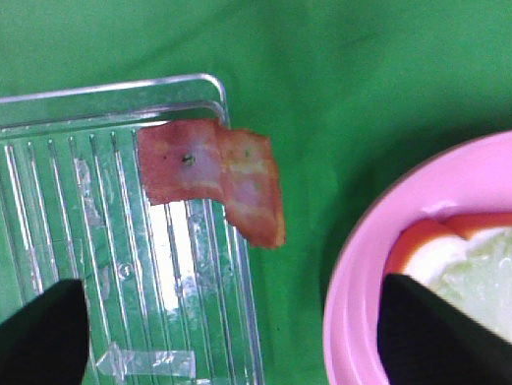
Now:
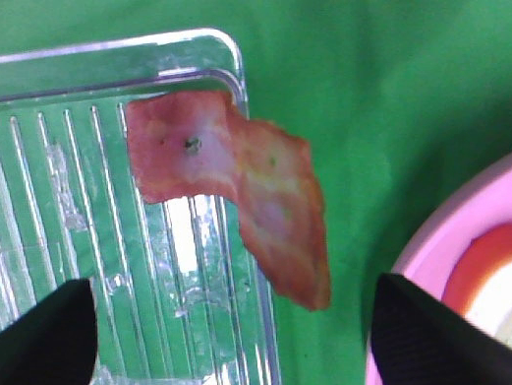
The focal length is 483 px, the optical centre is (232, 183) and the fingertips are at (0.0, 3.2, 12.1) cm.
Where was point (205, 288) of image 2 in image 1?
[198, 273]
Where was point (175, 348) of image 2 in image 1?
[173, 324]
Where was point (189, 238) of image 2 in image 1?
[185, 233]
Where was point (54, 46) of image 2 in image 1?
[83, 87]
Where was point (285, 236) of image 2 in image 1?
[256, 202]
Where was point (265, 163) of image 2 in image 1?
[242, 155]
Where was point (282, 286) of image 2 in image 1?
[254, 239]
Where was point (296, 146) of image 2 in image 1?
[262, 139]
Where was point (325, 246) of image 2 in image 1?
[281, 205]
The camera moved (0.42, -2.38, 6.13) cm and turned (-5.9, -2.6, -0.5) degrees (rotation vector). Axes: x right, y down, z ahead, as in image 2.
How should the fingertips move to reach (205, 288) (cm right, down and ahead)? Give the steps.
Same point in image 1: (198, 273)
Lens distortion: small
Corrected for the turn = (198, 273) rotated by (5.9, 2.6, 0.5) degrees = (220, 222)
Shift in y = 222 - 288 = -66 px
Pixels from centre = 222 - 183 = 39 px
Depth = (focal length × move down - pixels from centre × move ahead) / shift = (483 × (-2.38) - 39 × 6.13) / (-66) = (-1149.54 - 239.07) / (-66) = -1388.61 / (-66) = 21.0 cm
Right of the camera = (x - centre x) × depth / focal length = (205 - 232) × 21.0 / 483 = -1.2 cm
Down from the camera = (y - centre y) × depth / focal length = (288 - 183) × 21.0 / 483 = 4.6 cm
From the fingertips = (right, down, depth) - fingertips = (-1.2, 4.6, 21.0) - (0.0, 3.2, 12.1) = (-1.2, 1.4, 8.9) cm
Would the fingertips close on that exact spot? no
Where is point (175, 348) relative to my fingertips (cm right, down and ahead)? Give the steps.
Same point in image 1: (173, 324)
Lens distortion: small
Corrected for the turn = (173, 324) rotated by (5.9, 2.6, 0.5) degrees = (195, 271)
Shift in y = 271 - 348 = -77 px
Pixels from centre = 271 - 183 = 88 px
Depth = (focal length × move down - pixels from centre × move ahead) / shift = (483 × (-2.38) - 88 × 6.13) / (-77) = (-1149.54 - 539.44) / (-77) = -1688.98 / (-77) = 21.9 cm
Right of the camera = (x - centre x) × depth / focal length = (175 - 232) × 21.9 / 483 = -2.6 cm
Down from the camera = (y - centre y) × depth / focal length = (348 - 183) × 21.9 / 483 = 7.5 cm
From the fingertips = (right, down, depth) - fingertips = (-2.6, 7.5, 21.9) - (0.0, 3.2, 12.1) = (-2.6, 4.3, 9.8) cm
Would the fingertips close on that exact spot? no
